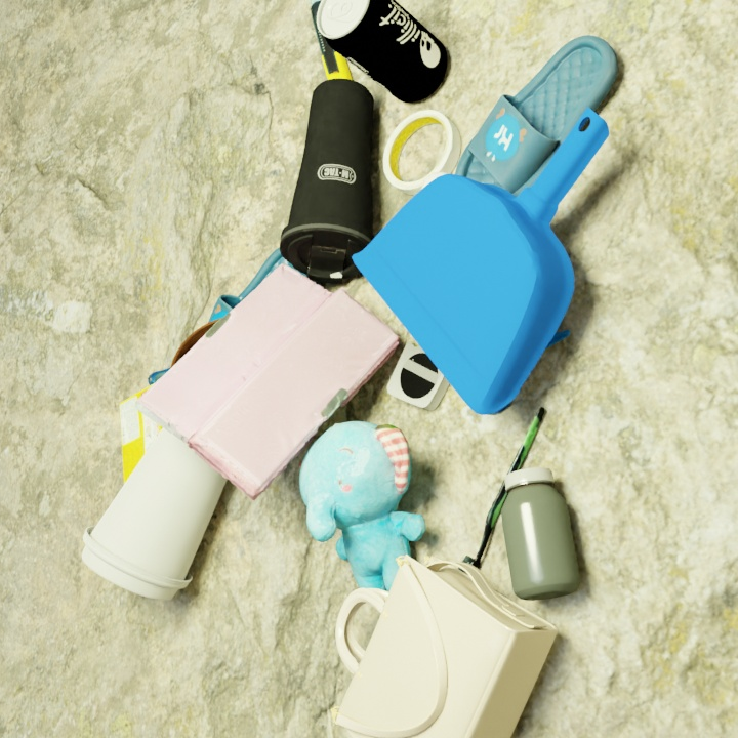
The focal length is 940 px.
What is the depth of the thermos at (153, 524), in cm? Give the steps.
Edge pixels: (204, 458), (115, 585)
Actual size parallel to the image plane: about 17.8 cm
Size in pixels = sqrt((204 - 115)^2 + (585 - 458)^2) = 155 px
Depth = focal length * actual size / size in pixels = 940 * 17.8 / 155 = 107.9 cm
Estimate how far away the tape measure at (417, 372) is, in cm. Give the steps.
Edge pixels: (418, 346), (394, 398)
Actual size parallel to the image plane: about 5.9 cm
Size in pixels = sqrt((418 - 394)^2 + (398 - 346)^2) = 57 px
Depth = focal length * actual size / size in pixels = 940 * 5.9 / 57 = 97.3 cm
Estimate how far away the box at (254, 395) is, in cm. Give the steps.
Edge pixels: (346, 293), (195, 452)
Actual size parallel to the image plane: about 22.5 cm
Size in pixels = sqrt((346 - 195)^2 + (452 - 293)^2) = 219 px
Depth = focal length * actual size / size in pixels = 940 * 22.5 / 219 = 96.6 cm
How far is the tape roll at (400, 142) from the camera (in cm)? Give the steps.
Edge pixels: (418, 111), (418, 190)
Actual size parallel to the image plane: about 8.8 cm
Size in pixels = 190 - 111 = 79 px
Depth = focal length * actual size / size in pixels = 940 * 8.8 / 79 = 104.7 cm
